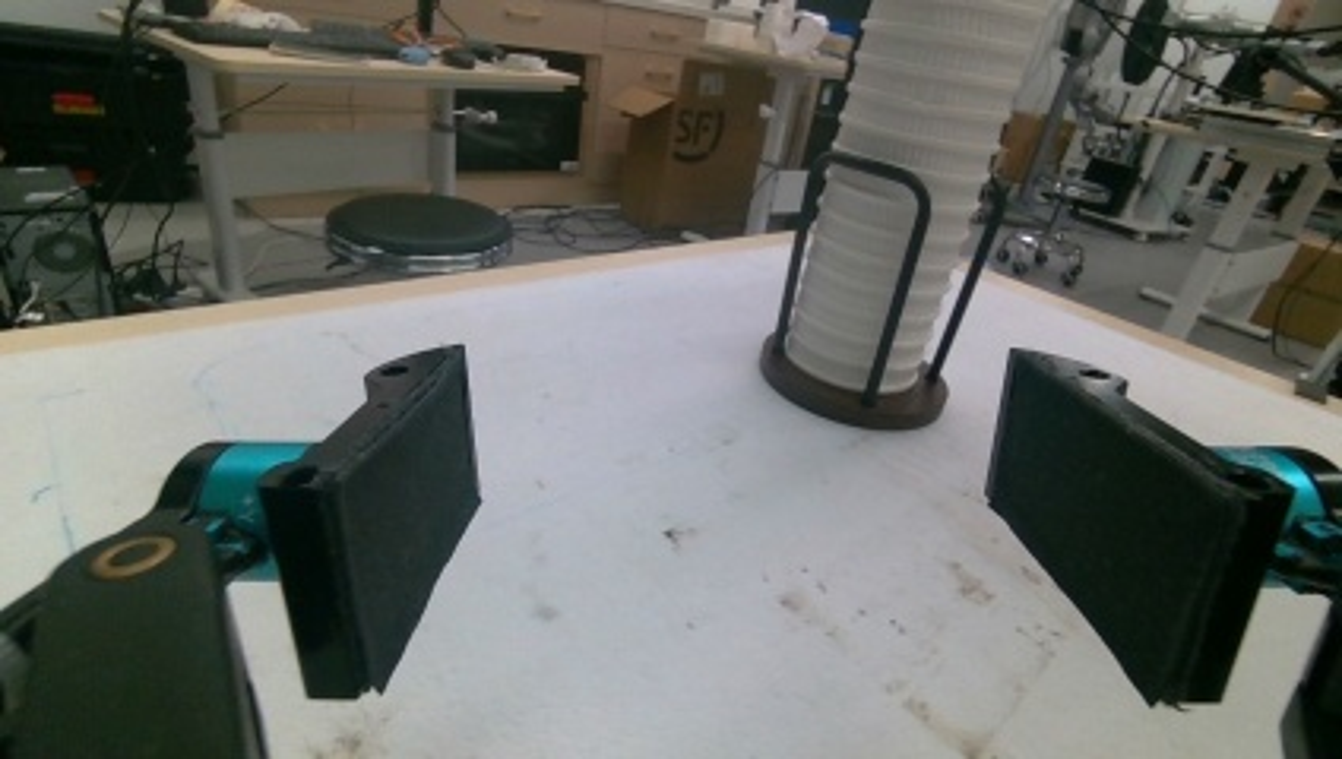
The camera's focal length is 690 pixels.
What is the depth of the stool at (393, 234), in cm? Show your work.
Real size ≈ 29.7 cm
Opposite edges: (327, 234), (511, 234)
Size in the image = 511 - 327 = 184 px
Distance from the camera = focal length * real size / size in the image = 690 * 29.7 / 184 = 111.4 cm
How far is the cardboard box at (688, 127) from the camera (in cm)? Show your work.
Real size ≈ 59.8 cm
Opposite edges: (683, 225), (692, 60)
Size in the image = sqrt((692 - 683)^2 + (225 - 60)^2) = 165 px
Distance from the camera = focal length * real size / size in the image = 690 * 59.8 / 165 = 250.1 cm
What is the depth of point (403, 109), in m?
2.031
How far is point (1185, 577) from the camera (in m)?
0.066
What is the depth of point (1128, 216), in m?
3.878
